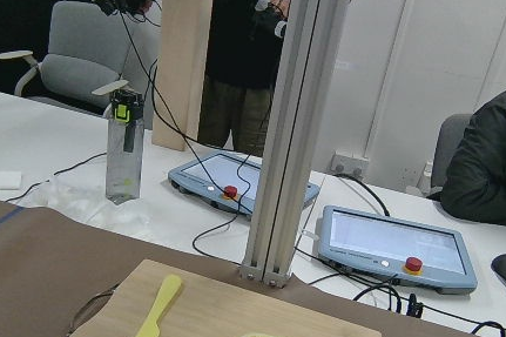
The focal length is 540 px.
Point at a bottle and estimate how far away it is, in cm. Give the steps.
Pixel: (127, 103)
Endpoints: (107, 145), (142, 147)
Size in pixels = √((142 − 107)² + (147 − 145)²) = 35 px
True size ≈ 6.7 cm
Distance = focal length × true size / size in pixels = 540 × 6.7 / 35 = 103.4 cm
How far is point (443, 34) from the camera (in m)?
2.36
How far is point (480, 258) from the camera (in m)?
1.15
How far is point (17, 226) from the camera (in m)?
0.79
